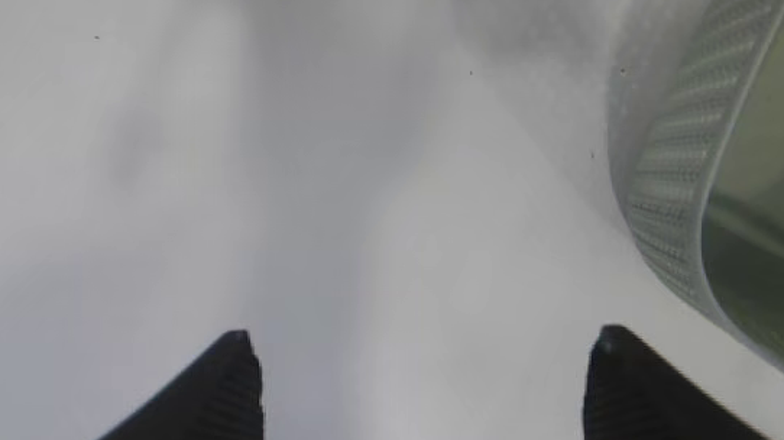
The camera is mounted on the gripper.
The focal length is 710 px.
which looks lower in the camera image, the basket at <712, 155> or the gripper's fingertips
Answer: the gripper's fingertips
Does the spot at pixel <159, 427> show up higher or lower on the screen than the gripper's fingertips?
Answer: lower
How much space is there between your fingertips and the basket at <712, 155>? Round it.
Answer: 4in
